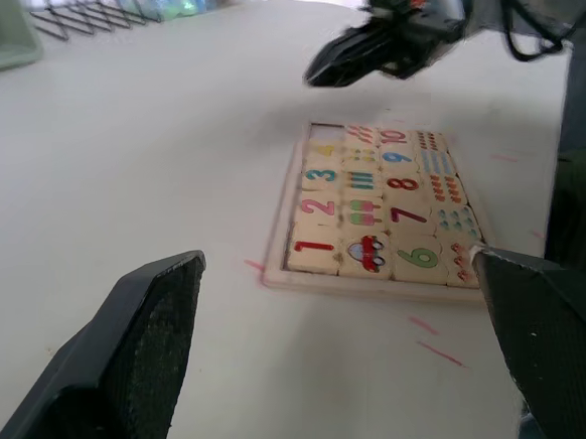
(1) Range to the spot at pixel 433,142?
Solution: 0.324m
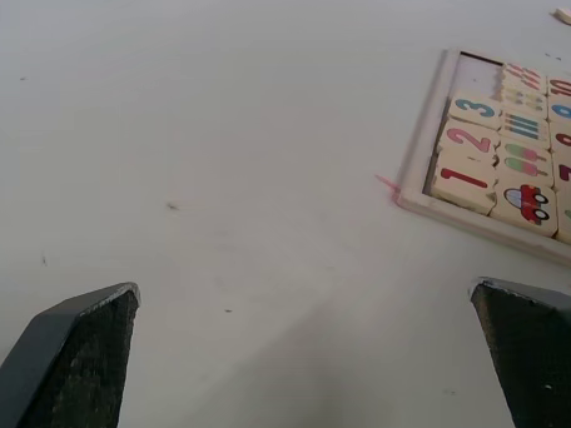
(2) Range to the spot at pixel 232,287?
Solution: 0.156m
